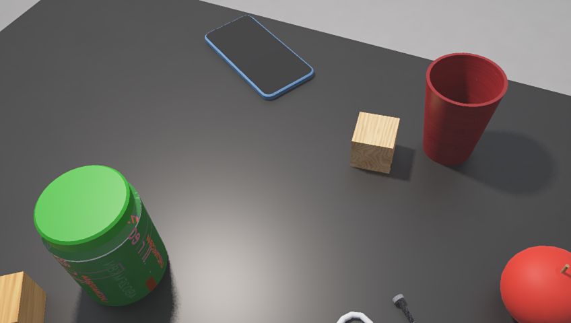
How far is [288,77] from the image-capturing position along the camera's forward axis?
0.61 metres

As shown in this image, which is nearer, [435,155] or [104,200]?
[104,200]

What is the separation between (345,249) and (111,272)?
0.20 metres

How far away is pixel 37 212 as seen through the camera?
381 mm

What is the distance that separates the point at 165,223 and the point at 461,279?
0.28 m

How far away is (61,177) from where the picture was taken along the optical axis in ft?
1.31

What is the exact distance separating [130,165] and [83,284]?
0.16 m

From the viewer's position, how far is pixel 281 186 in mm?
518

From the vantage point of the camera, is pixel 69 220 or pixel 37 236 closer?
pixel 69 220

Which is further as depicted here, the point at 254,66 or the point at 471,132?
the point at 254,66

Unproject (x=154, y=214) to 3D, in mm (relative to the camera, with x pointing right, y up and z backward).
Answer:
(-130, -53, -507)

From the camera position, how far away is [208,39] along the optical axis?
660mm

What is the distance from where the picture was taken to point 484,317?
42.1cm

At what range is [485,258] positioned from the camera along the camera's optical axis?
17.86 inches

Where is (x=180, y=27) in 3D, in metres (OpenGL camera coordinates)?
(-0.144, 0.183, -0.694)

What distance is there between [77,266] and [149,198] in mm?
142

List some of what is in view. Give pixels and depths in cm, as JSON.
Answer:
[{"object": "bolt", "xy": [403, 307], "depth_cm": 42.5}, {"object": "cup", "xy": [455, 119], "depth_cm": 45.7}, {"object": "jar", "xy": [102, 235], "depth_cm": 36.7}, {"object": "phone", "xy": [259, 57], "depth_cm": 63.1}]

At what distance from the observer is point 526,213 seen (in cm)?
47.9
